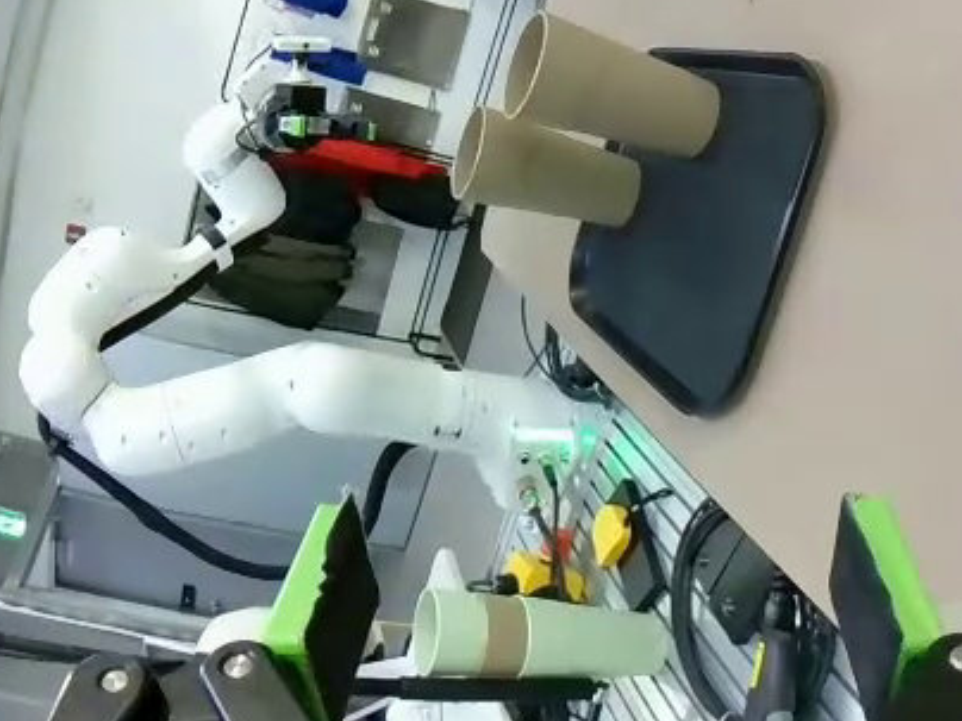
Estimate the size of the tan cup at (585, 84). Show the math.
True size ≈ 17.1 cm
Endpoints: (512, 60), (715, 128)
Size in the image = √((715 − 512)² + (128 − 60)²) = 214 px
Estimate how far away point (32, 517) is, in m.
3.68
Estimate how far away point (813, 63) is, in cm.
55.2
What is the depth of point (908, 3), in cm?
48.4
